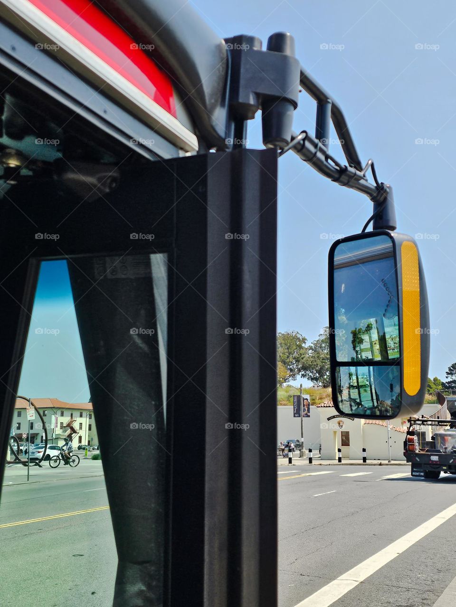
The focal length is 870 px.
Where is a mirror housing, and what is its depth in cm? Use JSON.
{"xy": [377, 325], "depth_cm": 195.8}
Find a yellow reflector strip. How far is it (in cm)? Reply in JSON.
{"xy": [410, 317], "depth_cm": 193.6}
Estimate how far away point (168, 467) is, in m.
1.899
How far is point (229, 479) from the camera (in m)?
1.900
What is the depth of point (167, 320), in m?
1.909
